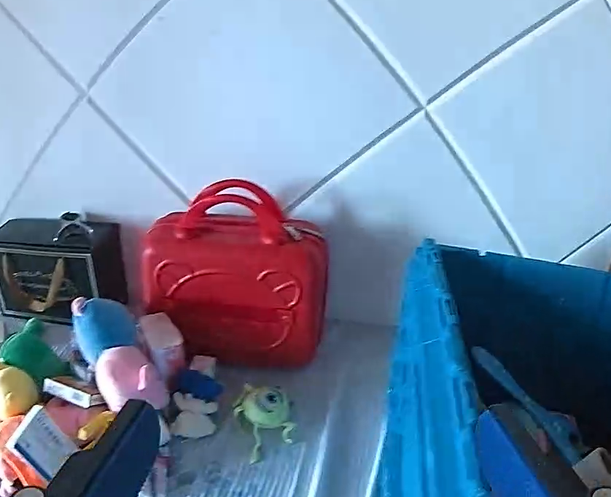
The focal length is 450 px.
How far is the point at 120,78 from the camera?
2.292ft

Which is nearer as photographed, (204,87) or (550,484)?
(550,484)

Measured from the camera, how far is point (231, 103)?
71.5 cm

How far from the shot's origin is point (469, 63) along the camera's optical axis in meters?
0.66

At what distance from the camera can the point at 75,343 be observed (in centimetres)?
63.1

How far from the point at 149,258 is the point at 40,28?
0.50 metres

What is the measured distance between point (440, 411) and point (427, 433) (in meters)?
0.02

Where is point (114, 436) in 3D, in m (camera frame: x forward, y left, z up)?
(0.091, 0.045, -0.043)

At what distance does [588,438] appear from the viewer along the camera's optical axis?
0.56 metres

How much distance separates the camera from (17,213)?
2.688 ft

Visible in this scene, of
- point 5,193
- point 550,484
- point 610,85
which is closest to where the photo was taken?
point 550,484

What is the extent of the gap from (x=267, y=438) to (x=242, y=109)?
52.0cm

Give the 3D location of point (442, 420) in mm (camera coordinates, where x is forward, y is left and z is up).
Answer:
(304, -102, -126)

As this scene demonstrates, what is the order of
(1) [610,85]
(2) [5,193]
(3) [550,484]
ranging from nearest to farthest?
1. (3) [550,484]
2. (1) [610,85]
3. (2) [5,193]

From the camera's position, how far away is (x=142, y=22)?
0.66 metres

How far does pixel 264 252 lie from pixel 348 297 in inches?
10.74

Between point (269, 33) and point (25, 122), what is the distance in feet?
1.65

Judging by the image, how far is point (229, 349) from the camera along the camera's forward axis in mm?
706

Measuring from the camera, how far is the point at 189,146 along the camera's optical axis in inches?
29.48

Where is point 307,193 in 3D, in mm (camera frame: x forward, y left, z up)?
(777, -3, 95)

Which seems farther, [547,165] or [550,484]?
[547,165]

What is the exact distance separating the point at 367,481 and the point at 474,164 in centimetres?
54.0

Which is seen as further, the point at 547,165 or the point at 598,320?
the point at 547,165
